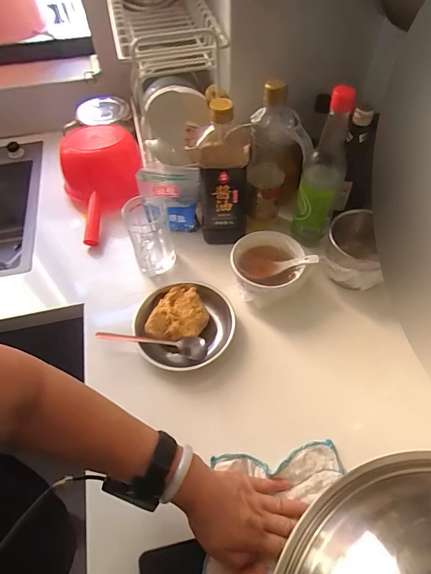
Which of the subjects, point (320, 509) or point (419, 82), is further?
point (419, 82)

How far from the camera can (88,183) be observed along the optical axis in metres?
0.757

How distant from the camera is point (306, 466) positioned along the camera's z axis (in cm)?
49.1

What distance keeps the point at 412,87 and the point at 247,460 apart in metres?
0.776

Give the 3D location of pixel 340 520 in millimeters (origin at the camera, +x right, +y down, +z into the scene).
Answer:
(109, 204, 321)

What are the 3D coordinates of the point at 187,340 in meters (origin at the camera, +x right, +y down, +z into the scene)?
(-0.045, 0.086, 0.590)

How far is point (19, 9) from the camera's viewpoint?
0.756 meters

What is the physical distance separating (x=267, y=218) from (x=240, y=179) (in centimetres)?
12.1

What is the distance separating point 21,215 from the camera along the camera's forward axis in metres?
1.014

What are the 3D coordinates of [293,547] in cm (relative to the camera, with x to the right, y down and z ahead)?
(6.6, 22.0, 31.1)

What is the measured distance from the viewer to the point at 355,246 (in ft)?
2.025

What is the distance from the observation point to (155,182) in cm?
68.2

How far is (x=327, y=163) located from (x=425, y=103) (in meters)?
0.331

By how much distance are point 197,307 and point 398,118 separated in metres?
0.630

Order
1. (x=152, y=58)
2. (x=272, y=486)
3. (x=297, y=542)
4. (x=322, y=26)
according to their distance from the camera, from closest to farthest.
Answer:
1. (x=297, y=542)
2. (x=272, y=486)
3. (x=152, y=58)
4. (x=322, y=26)

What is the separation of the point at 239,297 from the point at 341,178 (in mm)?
259

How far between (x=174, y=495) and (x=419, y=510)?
9.24 inches

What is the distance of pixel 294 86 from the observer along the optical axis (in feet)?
3.760

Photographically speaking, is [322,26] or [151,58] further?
[322,26]

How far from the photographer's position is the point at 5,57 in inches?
39.79

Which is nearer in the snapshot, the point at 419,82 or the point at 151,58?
the point at 151,58

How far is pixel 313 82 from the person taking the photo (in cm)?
114.0

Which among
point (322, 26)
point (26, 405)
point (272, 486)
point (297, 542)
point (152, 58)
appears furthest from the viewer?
point (322, 26)
